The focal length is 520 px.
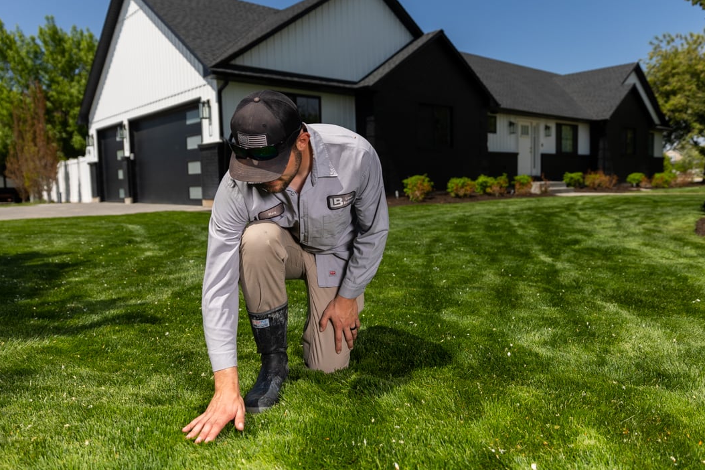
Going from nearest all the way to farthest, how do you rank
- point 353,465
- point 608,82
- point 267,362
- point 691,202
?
point 353,465, point 267,362, point 691,202, point 608,82

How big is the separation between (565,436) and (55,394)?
97.8 inches

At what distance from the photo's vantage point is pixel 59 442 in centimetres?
222

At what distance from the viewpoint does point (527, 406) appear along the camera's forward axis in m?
2.48

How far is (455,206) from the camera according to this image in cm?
1367

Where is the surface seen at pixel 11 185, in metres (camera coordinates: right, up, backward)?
(-19.44, 2.86, -29.98)

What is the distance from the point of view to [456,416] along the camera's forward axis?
2388 mm

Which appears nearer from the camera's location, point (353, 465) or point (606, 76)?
point (353, 465)

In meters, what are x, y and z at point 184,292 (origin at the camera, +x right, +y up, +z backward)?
(-1.62, -0.55, -5.06)

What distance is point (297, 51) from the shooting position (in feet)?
51.2

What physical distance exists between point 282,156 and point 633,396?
83.1 inches

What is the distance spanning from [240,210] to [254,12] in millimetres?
18444

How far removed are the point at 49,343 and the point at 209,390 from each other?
1.51 m

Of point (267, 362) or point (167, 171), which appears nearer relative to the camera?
point (267, 362)

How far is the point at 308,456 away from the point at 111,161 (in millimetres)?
21360

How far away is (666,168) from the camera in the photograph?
3025 centimetres

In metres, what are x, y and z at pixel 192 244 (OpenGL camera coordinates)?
(-2.46, -0.15, -8.05)

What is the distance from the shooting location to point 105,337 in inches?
146

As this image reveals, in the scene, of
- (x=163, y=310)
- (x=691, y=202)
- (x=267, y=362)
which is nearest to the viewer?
(x=267, y=362)

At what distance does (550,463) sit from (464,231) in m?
7.16

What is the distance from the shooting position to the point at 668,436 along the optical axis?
2188mm

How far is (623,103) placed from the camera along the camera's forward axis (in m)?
25.0

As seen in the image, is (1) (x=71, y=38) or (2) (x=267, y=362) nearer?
(2) (x=267, y=362)
